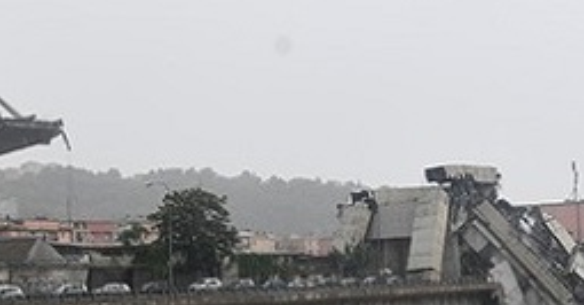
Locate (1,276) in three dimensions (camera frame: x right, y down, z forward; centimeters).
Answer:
(-1550, 662, 5642)

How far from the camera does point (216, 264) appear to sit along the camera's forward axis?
64.9m

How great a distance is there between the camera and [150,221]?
214 ft

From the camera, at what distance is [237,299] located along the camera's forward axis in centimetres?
5289

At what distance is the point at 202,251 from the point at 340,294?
905cm

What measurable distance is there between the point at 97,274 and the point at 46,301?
58.2ft

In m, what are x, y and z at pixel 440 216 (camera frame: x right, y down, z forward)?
(10.77, 4.66, 76.07)

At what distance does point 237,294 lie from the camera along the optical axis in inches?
2095

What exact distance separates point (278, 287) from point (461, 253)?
70.2 ft

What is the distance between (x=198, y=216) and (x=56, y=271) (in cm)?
920

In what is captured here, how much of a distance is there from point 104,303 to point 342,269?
35153 mm

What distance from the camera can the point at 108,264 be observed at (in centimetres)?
6238

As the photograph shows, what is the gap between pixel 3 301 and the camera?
43.5 meters

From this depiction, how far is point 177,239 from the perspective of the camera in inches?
2484

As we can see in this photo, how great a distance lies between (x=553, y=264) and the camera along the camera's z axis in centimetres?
7122

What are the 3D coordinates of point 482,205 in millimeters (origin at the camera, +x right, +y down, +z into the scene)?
(13876, 3869, 76734)

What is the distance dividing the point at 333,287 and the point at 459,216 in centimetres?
1943

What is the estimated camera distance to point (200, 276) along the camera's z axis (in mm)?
64244
